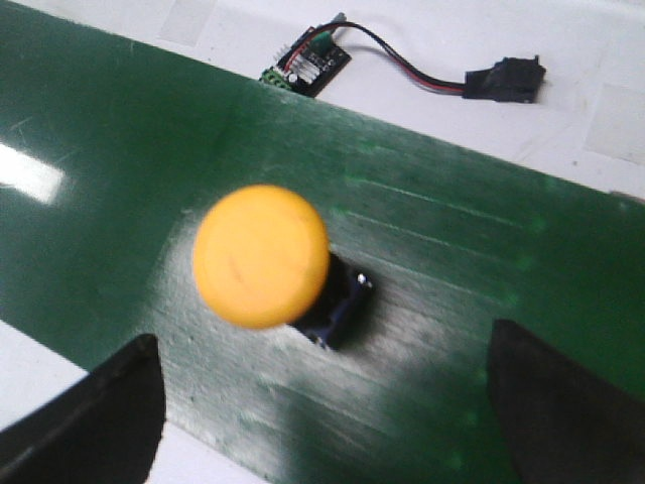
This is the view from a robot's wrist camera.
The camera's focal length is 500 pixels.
Hey, is the hand aimed at the yellow button seen at (260, 257) to within about 0.5 inches? Format: JSON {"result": false}
Forward gap along the approach axis between gripper tips and the yellow button seen at (260, 257)? I need it in inches. Round it. Format: JSON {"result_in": 1}
